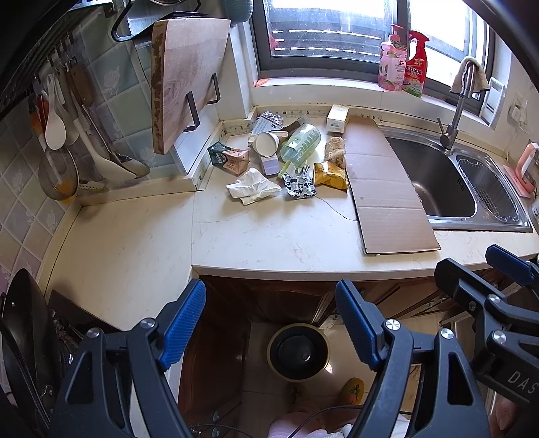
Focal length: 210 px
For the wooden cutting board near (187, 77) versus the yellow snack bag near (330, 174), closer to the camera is the wooden cutting board.
